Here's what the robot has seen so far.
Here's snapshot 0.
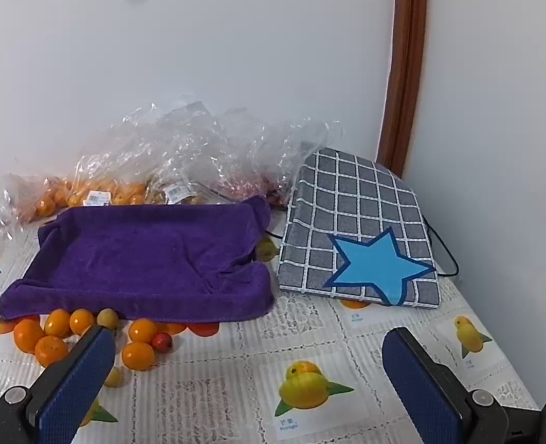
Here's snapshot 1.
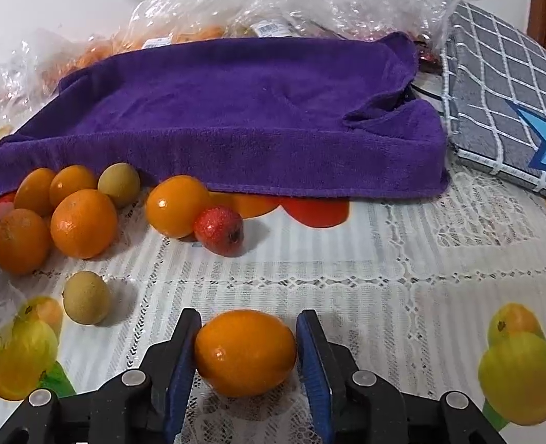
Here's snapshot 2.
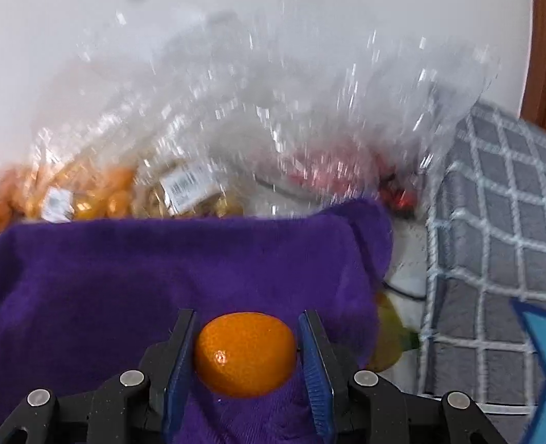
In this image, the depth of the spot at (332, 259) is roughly 207 mm.
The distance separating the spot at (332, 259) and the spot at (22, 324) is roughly 255 mm.
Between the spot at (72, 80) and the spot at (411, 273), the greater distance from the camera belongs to the spot at (72, 80).
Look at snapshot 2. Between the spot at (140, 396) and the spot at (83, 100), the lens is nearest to the spot at (140, 396).
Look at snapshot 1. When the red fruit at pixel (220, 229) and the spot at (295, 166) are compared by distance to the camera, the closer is the red fruit at pixel (220, 229).
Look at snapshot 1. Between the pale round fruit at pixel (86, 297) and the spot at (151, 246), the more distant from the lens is the spot at (151, 246).
